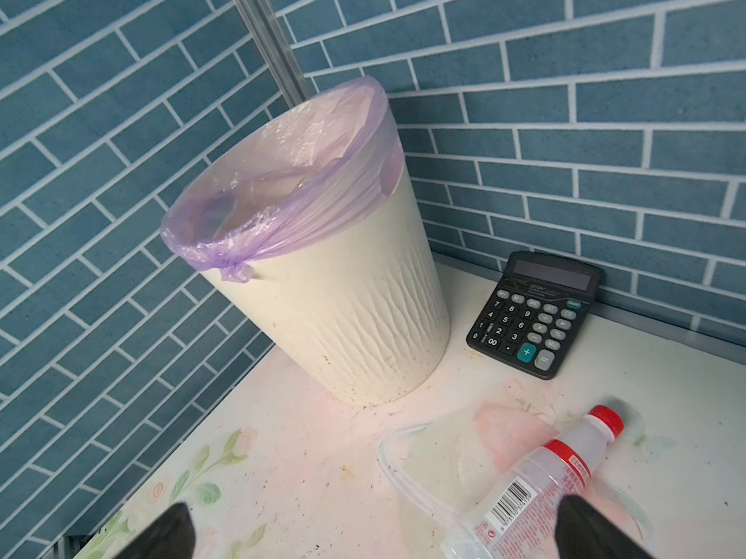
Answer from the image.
**For grasp planning: is the width of the black calculator more than 7 inches? (Y/N)**
N.

**Considering the location of the red cap at 602,411, what displacement along the camera's left/right, up/down and forward/back would the black calculator at 526,327 need to reach it? I need it in inches. Positive means left and down and forward.**
-1.2, +2.8, -4.1

